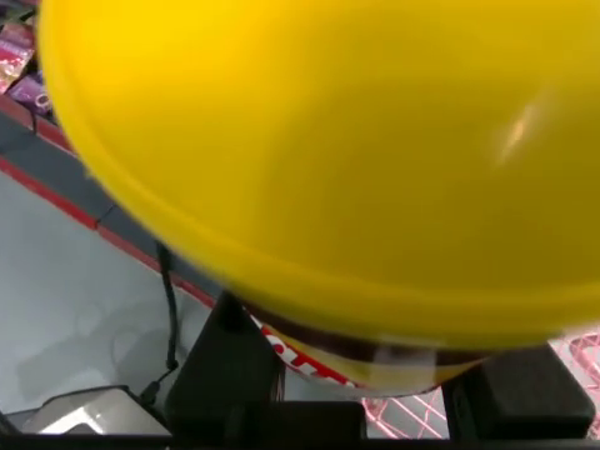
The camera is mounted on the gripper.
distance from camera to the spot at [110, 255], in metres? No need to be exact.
1.26 m.
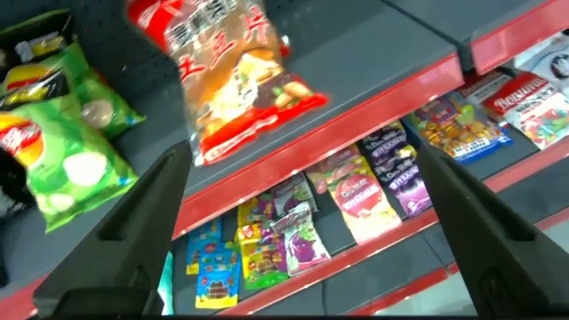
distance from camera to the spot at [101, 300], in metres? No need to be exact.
0.06 m.
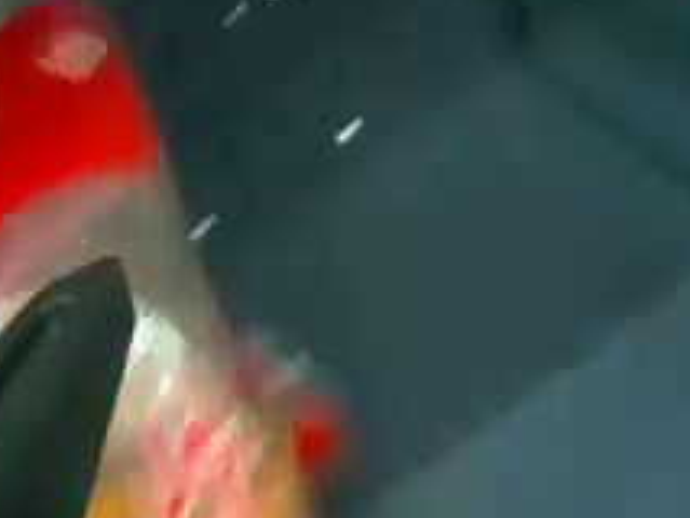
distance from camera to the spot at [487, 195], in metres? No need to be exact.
0.42 m.
